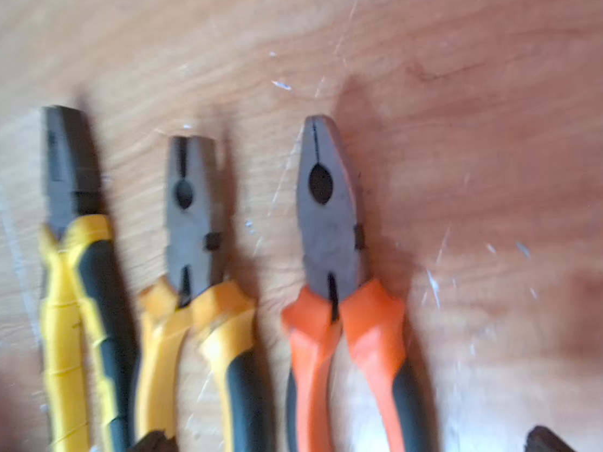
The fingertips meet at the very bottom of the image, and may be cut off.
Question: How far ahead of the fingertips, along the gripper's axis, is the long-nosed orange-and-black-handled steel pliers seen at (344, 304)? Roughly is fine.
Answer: Approx. 4 cm.

